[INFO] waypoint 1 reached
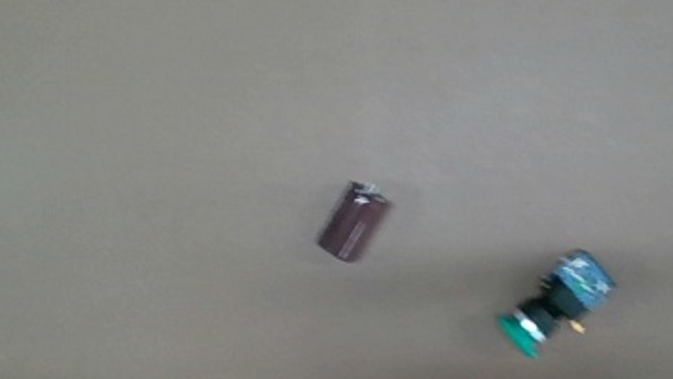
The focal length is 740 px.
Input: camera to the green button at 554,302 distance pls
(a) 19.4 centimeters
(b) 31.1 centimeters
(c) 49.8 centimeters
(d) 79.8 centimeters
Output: c
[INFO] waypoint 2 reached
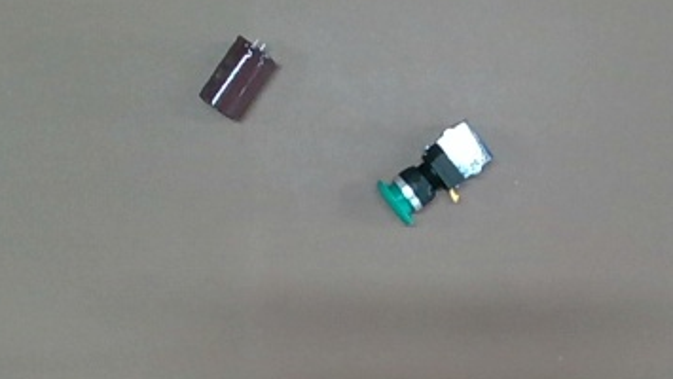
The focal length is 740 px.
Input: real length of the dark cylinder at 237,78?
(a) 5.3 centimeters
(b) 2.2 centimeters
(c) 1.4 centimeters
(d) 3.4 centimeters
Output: a
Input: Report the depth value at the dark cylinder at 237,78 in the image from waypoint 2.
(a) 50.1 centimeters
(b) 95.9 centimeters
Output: a
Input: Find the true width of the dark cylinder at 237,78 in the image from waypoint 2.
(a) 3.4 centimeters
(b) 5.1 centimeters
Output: a
